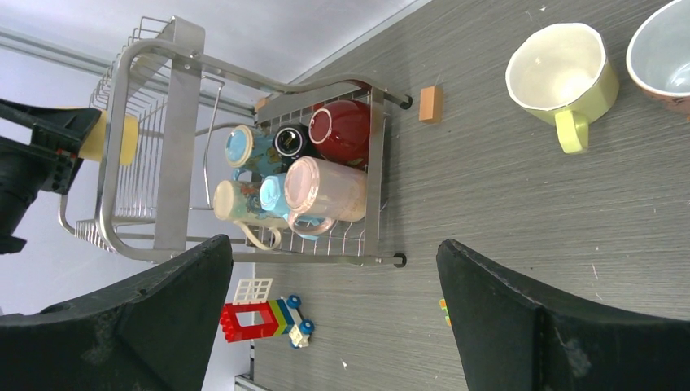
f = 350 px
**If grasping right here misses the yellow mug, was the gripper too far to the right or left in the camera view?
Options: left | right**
left

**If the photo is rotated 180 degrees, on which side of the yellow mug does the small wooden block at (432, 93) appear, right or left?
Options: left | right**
right

